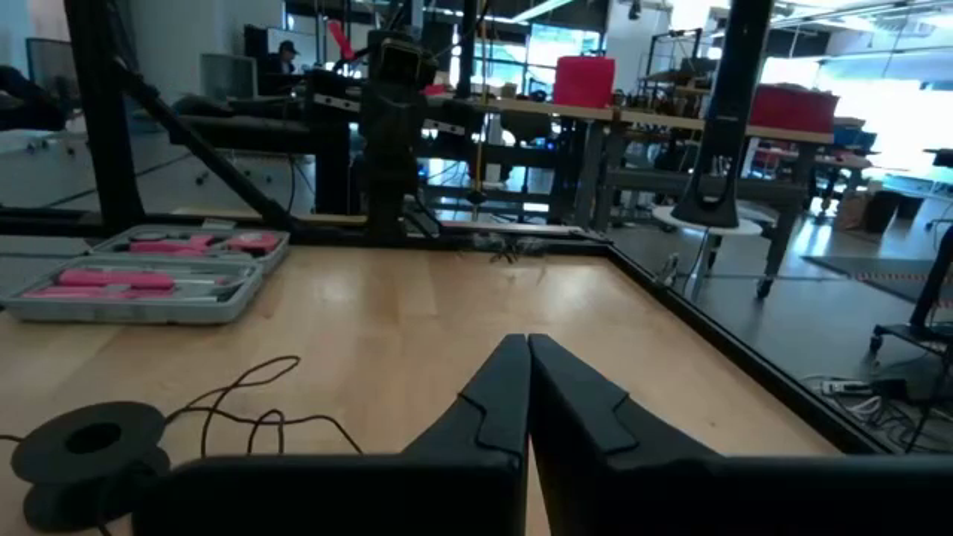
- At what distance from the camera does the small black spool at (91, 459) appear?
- About 25.7 centimetres.
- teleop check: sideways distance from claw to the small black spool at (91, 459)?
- Left 22.2 centimetres.
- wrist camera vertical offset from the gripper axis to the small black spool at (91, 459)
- Down 13.0 centimetres.
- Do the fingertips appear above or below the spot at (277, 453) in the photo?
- Above.
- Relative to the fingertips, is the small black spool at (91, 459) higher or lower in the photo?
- Lower.
